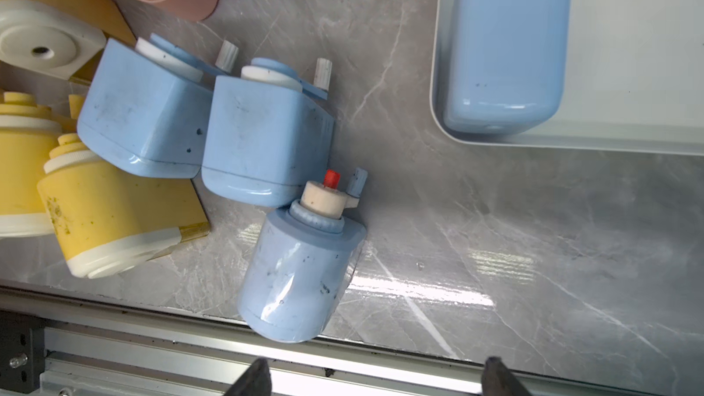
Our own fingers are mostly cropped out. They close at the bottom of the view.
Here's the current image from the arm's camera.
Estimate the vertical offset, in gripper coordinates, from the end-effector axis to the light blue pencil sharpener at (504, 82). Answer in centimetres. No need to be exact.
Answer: 7 up
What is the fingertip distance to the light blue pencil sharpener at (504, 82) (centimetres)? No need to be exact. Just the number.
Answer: 13
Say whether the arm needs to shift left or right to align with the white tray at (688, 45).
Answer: right
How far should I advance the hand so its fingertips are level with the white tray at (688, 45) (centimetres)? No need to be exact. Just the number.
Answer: 16
